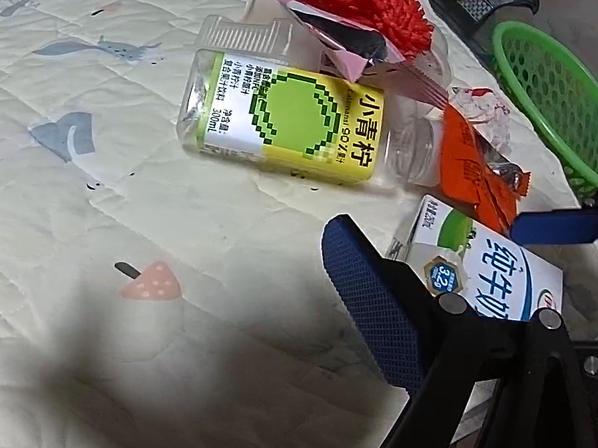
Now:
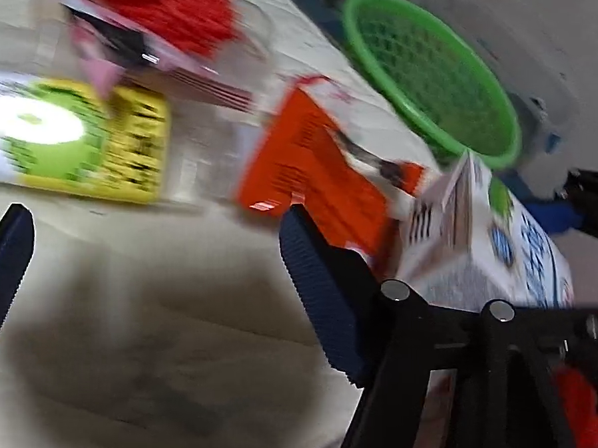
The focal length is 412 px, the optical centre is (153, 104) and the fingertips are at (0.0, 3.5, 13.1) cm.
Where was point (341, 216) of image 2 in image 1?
[500, 208]
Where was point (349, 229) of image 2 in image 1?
[503, 219]
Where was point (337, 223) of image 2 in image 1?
[497, 213]
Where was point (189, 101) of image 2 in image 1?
[400, 97]
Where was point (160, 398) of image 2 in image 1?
[356, 349]
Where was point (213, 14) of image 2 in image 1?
[415, 27]
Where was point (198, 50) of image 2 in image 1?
[405, 56]
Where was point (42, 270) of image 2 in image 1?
[268, 233]
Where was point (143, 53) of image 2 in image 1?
[374, 52]
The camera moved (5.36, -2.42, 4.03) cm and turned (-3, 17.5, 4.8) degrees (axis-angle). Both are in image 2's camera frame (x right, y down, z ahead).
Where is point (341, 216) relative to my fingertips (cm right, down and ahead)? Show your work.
In image 1: (500, 208)
Lens distortion: too large to triangulate
Estimated depth ~ 18.4 cm
Right of the camera ~ 9.4 cm
Down from the camera ~ 5.6 cm
Offset = (right, down, depth) - fingertips = (9.4, 5.6, 18.4) - (0.0, 3.5, 13.1) = (9.4, 2.1, 5.3) cm
Would closing now pinch that exact spot? no
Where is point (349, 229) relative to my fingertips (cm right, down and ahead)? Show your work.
In image 1: (503, 219)
Lens distortion: too large to triangulate
Estimated depth ~ 18.3 cm
Right of the camera ~ 9.8 cm
Down from the camera ~ 6.3 cm
Offset = (right, down, depth) - fingertips = (9.8, 6.3, 18.3) - (0.0, 3.5, 13.1) = (9.8, 2.8, 5.2) cm
Would closing now pinch that exact spot? no
